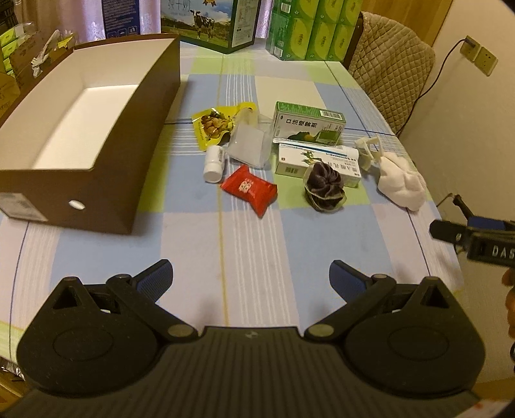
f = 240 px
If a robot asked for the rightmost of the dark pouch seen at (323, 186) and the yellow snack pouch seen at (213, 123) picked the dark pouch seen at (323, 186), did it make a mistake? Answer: no
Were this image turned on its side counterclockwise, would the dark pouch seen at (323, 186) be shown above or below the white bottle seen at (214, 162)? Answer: above
